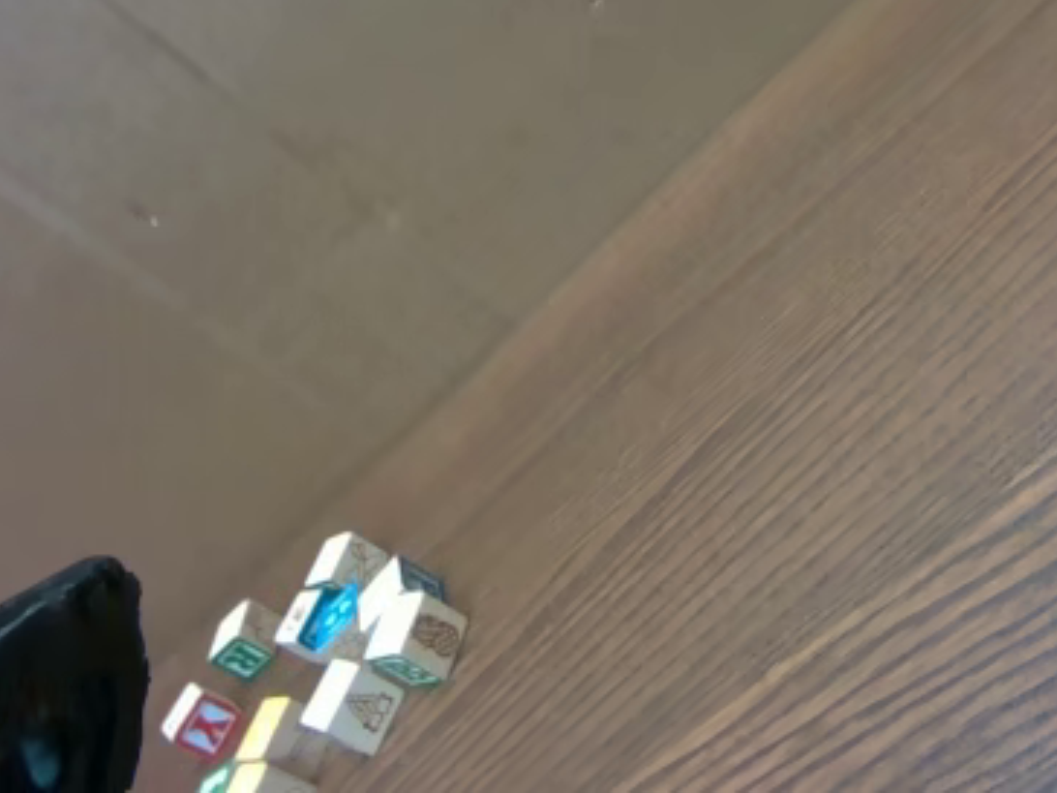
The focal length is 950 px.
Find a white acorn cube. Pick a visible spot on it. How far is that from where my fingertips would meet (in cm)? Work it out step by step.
Where the fingertips would meet: pixel (631, 612), depth ≈ 9.5 cm
White acorn cube: pixel (355, 701), depth ≈ 42.8 cm
Ahead = object depth − fingertip depth = 42.8 − 9.5 = 33.3 cm
Right of the fingertips ≈ -12.7 cm
Down from the fingertips ≈ 16.4 cm
Total distance = √(ahead² + right² + down²) = √(33.3² + (-12.7)² + 16.4²) = 39.2 cm
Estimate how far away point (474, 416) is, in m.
0.600
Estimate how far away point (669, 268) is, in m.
0.534
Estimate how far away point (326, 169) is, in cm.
59.2
